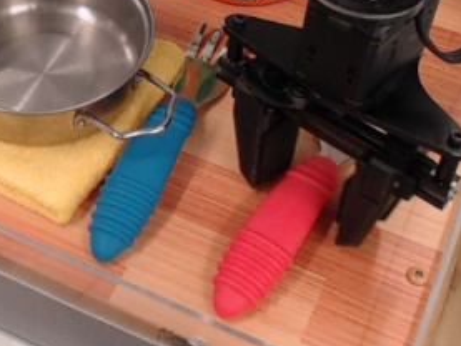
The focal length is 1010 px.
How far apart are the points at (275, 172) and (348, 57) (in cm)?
8.8
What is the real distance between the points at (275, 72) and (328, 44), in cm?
4.1
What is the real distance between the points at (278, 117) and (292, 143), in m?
0.029
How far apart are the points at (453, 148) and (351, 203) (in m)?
0.048
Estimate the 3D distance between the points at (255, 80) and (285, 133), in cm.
3.3
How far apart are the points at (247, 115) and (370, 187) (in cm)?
5.5
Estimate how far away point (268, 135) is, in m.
0.397
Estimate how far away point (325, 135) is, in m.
0.383
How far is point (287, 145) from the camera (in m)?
0.417
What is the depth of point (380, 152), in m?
0.362
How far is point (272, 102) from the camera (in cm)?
38.7
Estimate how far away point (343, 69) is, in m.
0.353
